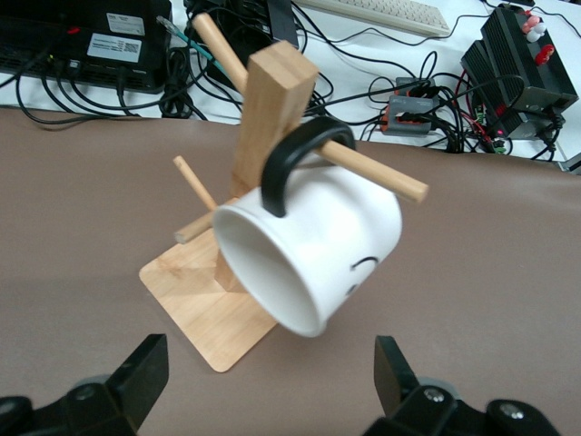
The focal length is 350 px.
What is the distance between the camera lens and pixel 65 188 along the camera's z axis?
46.4 cm

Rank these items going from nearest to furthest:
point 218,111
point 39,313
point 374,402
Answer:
point 39,313
point 374,402
point 218,111

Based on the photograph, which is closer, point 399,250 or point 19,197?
point 19,197

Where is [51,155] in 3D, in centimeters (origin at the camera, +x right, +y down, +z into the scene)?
(-33.3, -9.1, 48.0)

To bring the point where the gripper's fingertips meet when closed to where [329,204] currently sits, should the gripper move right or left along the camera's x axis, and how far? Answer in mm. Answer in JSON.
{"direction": "right", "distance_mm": 30}

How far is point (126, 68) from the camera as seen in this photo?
1.773 feet

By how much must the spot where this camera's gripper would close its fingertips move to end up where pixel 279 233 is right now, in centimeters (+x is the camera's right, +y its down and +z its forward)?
(0.3, -5.6, 1.5)

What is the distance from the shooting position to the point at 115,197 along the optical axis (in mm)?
475

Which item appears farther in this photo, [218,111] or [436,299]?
[218,111]

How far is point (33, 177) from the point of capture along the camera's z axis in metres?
0.46

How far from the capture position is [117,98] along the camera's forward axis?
550 mm

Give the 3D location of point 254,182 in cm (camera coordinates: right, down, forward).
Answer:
(-2.6, -2.6, 23.3)

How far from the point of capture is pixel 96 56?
529 mm

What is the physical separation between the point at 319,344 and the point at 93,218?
335 millimetres

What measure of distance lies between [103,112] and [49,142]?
0.09 m

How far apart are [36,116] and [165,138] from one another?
0.18 meters

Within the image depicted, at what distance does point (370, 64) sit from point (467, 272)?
1.574ft

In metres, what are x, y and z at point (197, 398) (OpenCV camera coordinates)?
(-0.107, 0.197, 0.390)

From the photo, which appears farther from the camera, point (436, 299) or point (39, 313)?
point (436, 299)

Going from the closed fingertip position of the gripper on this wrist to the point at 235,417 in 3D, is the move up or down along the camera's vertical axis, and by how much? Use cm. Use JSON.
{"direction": "down", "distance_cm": 15.6}

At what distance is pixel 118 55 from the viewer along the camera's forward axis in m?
0.54

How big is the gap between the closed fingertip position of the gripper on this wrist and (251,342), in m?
0.28

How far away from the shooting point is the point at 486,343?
1.659ft

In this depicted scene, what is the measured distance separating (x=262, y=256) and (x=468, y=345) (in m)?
0.40

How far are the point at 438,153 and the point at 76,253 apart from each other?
612 millimetres

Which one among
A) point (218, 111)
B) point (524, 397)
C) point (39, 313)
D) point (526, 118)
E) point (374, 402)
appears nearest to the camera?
point (39, 313)

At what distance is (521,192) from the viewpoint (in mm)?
667
